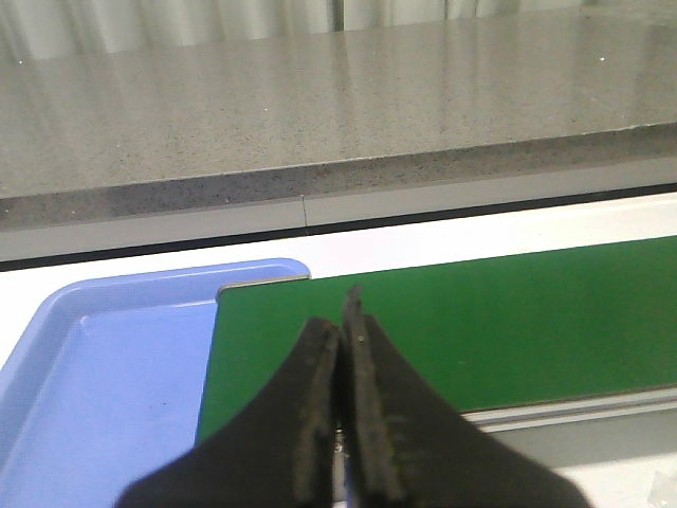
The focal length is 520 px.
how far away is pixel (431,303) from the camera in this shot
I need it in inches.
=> Somewhere near 15.9 inches.
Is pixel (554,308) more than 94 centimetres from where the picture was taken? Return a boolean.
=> false
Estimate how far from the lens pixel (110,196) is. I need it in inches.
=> Somewhere near 22.0 inches.
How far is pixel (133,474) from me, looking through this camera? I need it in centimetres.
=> It's roughly 37.6 centimetres from the lens.
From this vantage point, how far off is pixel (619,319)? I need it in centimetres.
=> About 37.6 centimetres.
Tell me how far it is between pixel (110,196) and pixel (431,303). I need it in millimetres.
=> Roughly 364 millimetres.
